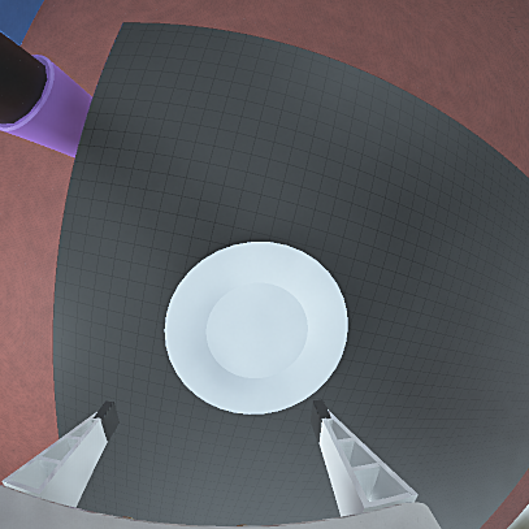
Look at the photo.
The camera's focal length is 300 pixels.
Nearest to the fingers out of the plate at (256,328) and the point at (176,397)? the plate
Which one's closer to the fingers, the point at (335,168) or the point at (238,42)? the point at (335,168)
